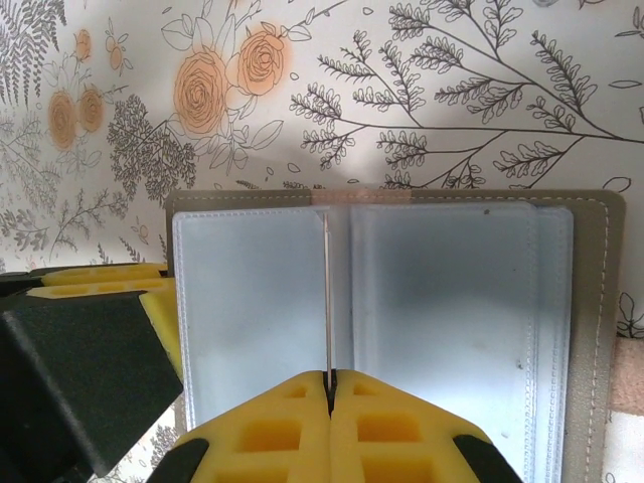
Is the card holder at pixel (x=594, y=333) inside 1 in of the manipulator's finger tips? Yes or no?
No.

